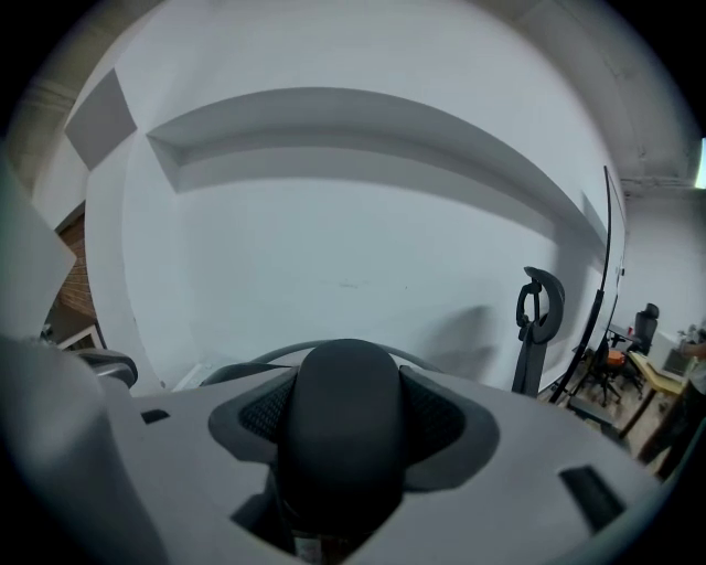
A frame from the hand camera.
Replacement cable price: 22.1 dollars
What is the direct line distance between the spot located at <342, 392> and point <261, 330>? 47.9 centimeters
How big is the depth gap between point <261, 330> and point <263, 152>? 12.5 centimeters
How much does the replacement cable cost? 22.1 dollars
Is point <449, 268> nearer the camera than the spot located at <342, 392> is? no
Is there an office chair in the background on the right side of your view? Yes, there is.
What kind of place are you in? You are indoors, in what looks like an office or workshop with pale walls.
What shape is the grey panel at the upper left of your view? It is roughly a four-sided diamond shape.
